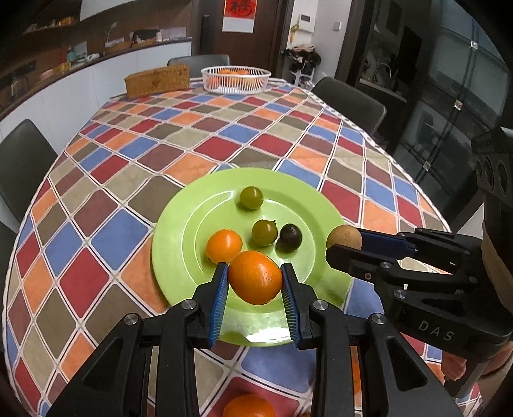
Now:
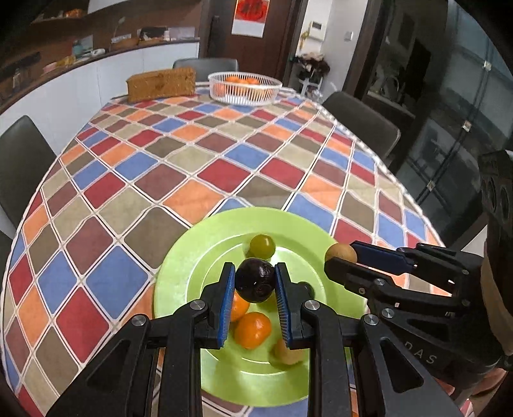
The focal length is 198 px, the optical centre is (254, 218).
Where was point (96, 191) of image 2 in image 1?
[102, 171]
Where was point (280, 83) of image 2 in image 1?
[269, 73]
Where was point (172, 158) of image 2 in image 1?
[171, 139]
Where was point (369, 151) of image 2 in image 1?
[357, 128]
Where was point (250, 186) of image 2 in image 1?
[242, 155]
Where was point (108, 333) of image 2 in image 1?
[108, 284]
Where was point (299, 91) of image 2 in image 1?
[291, 82]
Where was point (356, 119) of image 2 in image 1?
[343, 101]
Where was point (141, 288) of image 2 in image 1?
[141, 240]
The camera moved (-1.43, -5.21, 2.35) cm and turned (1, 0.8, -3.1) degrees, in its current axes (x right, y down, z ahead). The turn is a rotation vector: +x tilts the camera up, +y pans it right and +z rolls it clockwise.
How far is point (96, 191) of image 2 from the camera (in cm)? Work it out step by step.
In image 1: (102, 171)
Lens distortion: too large to triangulate
Depth ~ 24.6 cm
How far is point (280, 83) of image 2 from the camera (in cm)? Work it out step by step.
In image 1: (269, 73)
Lens distortion: too large to triangulate
Depth ~ 57.3 cm
